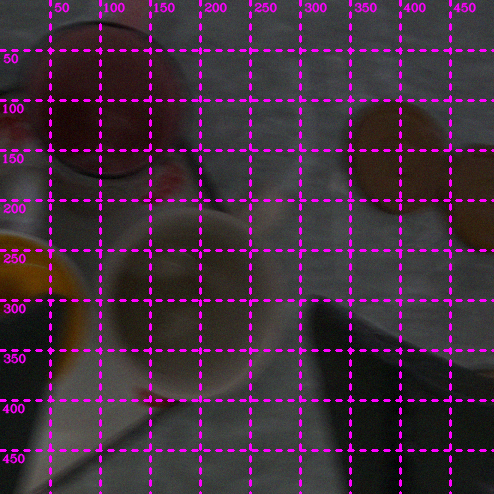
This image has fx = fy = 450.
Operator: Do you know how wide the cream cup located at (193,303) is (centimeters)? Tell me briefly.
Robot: Around 9.0 cm across.
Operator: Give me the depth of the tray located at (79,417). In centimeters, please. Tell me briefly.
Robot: Its depth is about 32.4 cm.
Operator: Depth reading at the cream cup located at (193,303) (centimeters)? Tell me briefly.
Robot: It's roughly 33.8 cm from the lens.
